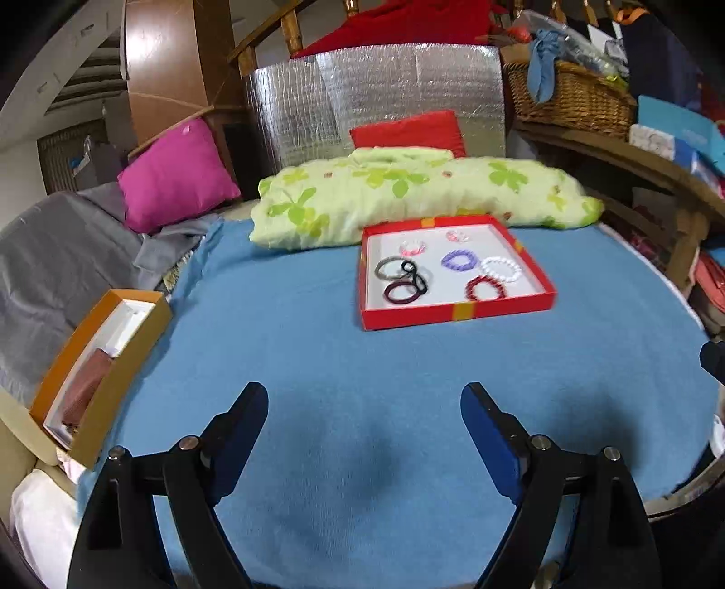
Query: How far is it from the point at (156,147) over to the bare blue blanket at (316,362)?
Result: approx. 927 mm
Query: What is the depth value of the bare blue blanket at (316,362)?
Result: approx. 323 mm
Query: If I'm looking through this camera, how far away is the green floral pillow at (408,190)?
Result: approx. 470 mm
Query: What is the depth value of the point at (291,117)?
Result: approx. 871 mm
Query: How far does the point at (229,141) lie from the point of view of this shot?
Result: approx. 805 mm
